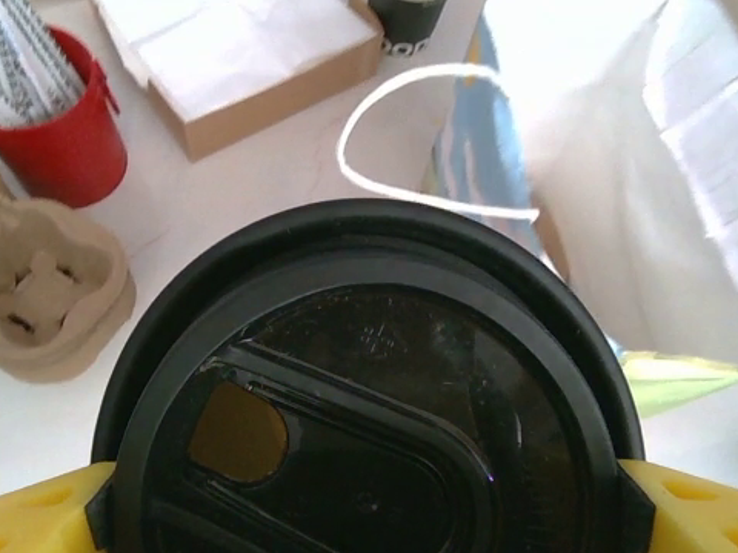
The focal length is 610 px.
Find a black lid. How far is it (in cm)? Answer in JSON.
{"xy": [366, 420], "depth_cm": 8.7}
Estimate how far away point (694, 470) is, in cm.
48.6
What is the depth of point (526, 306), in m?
0.096
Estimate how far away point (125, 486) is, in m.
0.083
